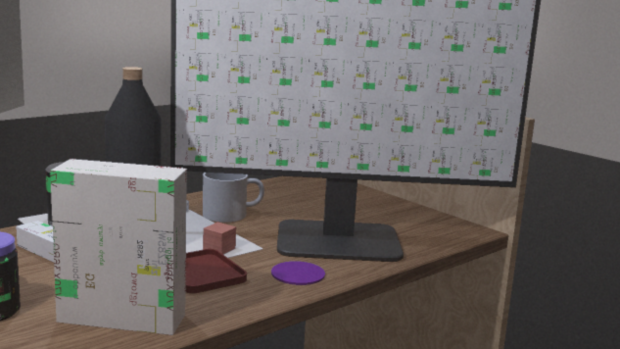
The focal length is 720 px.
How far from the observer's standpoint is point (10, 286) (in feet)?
3.117

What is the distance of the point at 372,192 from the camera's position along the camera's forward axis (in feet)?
5.331

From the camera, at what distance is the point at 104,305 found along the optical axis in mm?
946

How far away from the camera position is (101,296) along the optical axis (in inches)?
37.14

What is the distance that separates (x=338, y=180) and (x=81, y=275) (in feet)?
1.674

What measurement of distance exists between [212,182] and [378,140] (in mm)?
330

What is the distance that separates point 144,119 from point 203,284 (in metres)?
0.270

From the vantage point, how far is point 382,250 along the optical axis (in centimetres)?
125.9

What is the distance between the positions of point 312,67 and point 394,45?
14.1 centimetres

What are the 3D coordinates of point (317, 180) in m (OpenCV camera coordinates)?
(0.018, 0.015, 1.692)

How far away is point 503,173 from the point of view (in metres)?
1.278

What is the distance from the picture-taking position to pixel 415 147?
4.147 feet

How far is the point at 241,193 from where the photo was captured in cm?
138.0

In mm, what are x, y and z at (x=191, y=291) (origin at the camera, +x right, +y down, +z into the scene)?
(-176, 174, 1067)

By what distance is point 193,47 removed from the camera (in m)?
1.213

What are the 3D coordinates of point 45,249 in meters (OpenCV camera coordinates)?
(-0.428, 0.121, 1.154)
